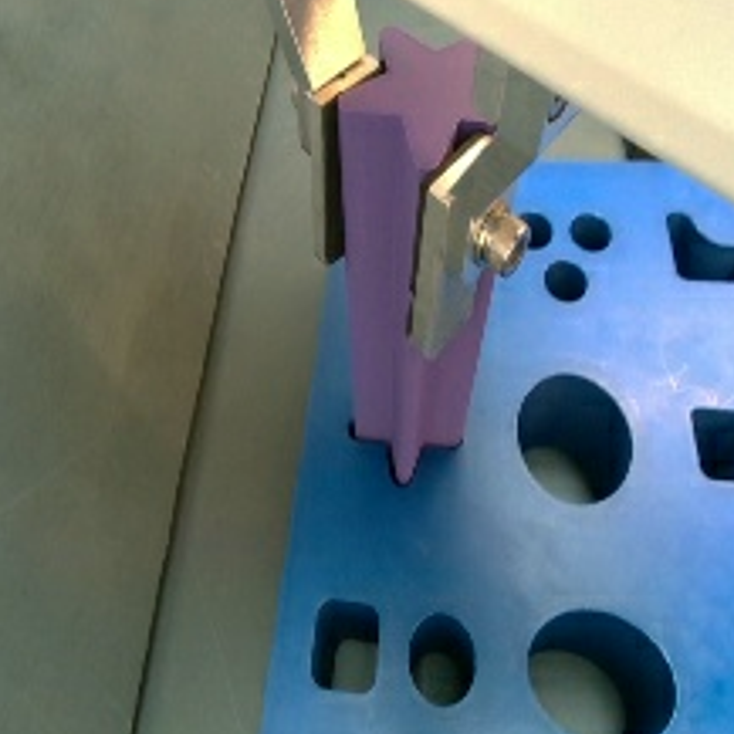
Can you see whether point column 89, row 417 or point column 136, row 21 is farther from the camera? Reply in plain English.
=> From the camera's viewpoint, the farther of point column 89, row 417 and point column 136, row 21 is point column 136, row 21.
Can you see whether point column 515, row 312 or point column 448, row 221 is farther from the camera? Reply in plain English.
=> From the camera's viewpoint, the farther of point column 515, row 312 and point column 448, row 221 is point column 515, row 312.
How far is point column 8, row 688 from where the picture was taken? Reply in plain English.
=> In camera coordinates, point column 8, row 688 has a depth of 187 mm.
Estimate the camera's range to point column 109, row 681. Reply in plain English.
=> The z-distance from the camera to point column 109, row 681 is 211 mm.
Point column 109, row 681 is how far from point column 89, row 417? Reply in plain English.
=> Measured in 3D, the distance from point column 89, row 417 to point column 109, row 681 is 85 mm.
